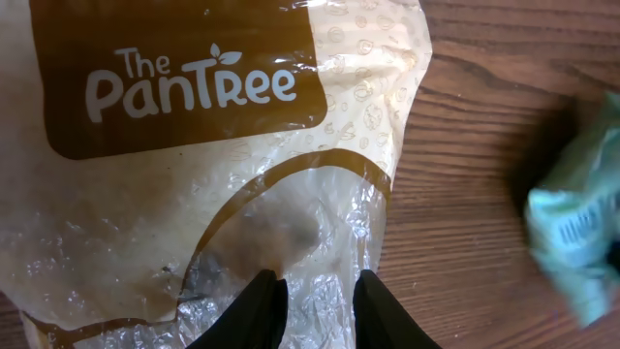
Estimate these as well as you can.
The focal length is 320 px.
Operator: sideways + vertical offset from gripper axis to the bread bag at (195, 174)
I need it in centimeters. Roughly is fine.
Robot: left by 4 centimeters and up by 3 centimeters
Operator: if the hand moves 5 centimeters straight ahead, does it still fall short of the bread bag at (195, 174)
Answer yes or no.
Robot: no
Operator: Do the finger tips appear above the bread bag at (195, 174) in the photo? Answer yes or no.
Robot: no
